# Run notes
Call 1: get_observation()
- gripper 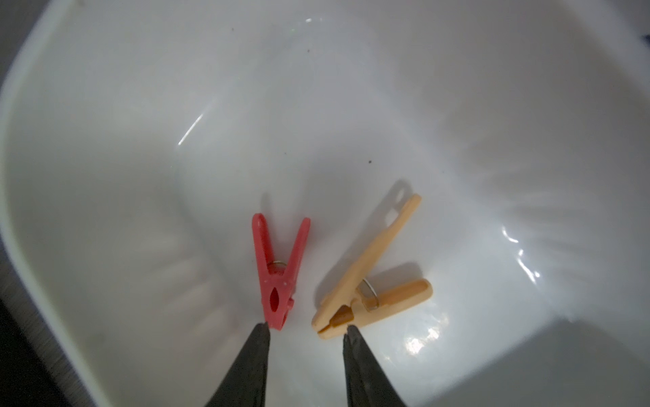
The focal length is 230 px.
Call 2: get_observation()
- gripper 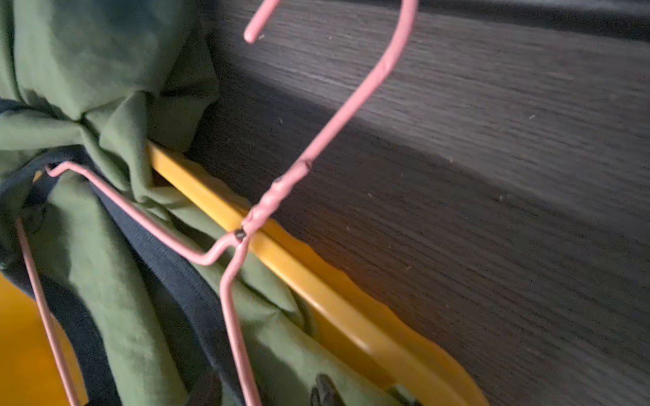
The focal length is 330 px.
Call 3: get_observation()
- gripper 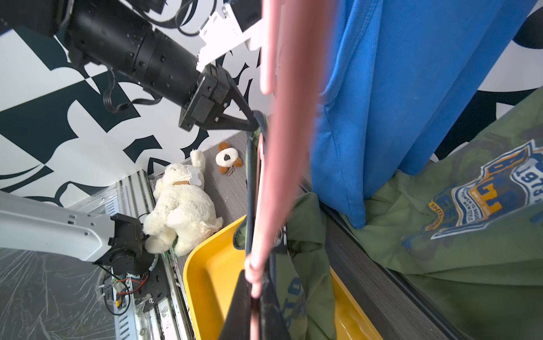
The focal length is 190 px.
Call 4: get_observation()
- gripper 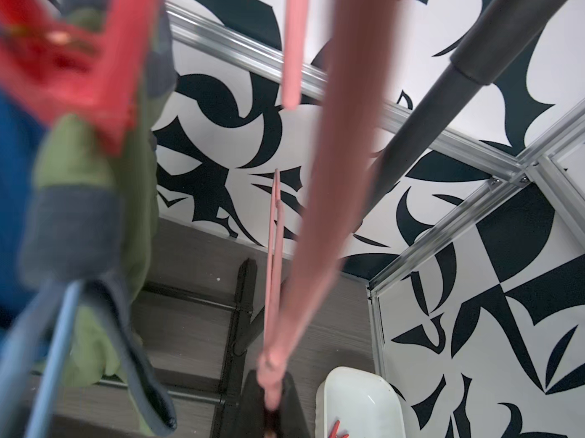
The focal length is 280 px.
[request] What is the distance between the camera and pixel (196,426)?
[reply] 45.4cm
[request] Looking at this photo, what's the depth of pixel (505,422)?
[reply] 43.9cm
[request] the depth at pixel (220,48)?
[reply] 40.9cm
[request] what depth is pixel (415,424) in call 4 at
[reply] 57.7cm
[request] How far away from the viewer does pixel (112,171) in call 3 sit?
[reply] 61.1cm
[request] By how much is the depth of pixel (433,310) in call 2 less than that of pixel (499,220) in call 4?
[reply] 38.9cm
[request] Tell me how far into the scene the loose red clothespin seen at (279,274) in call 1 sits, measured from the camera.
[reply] 11.9cm
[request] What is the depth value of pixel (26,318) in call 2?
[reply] 27.0cm
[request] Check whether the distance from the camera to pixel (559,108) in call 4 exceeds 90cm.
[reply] no
